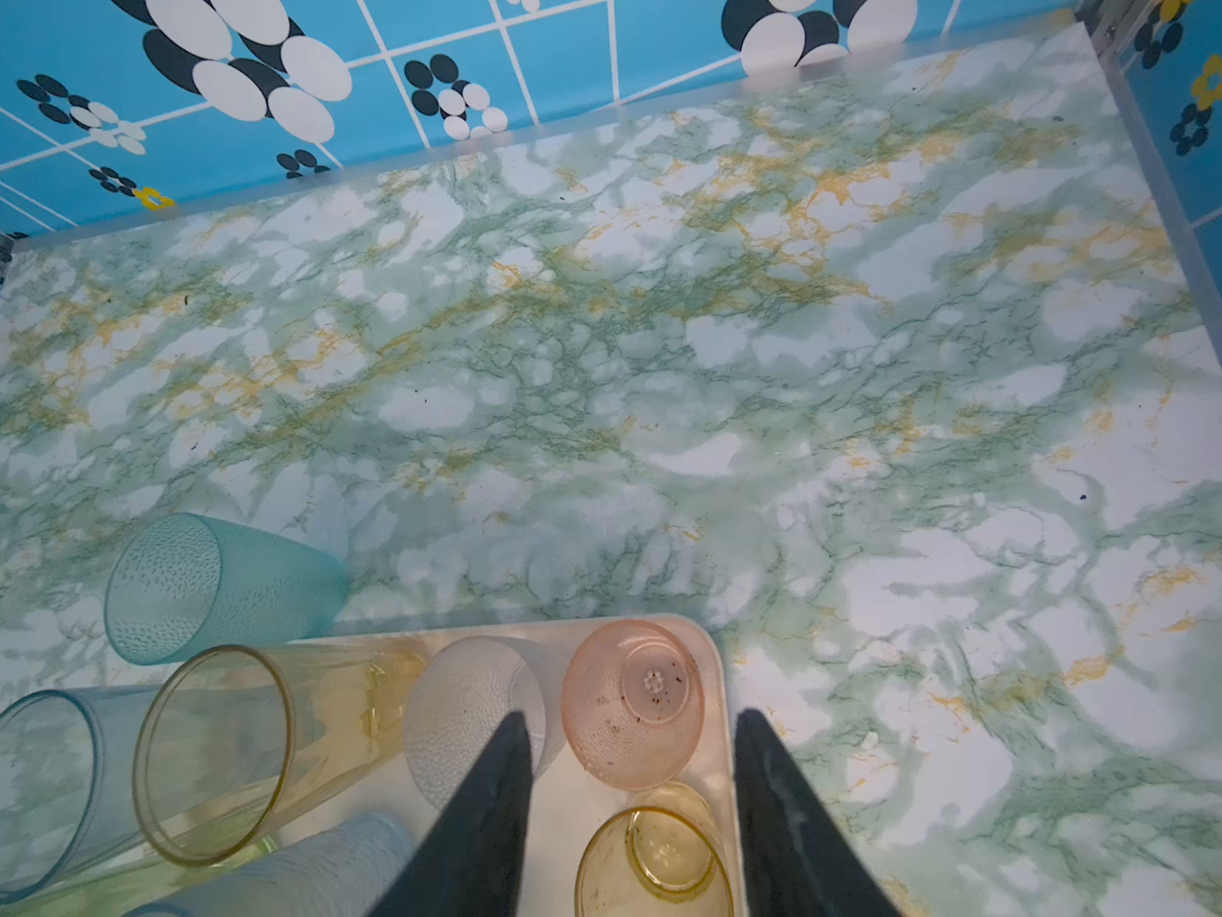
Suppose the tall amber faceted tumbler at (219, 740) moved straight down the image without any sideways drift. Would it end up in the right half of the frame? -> no
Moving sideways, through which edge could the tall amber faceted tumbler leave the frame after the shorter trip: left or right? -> left
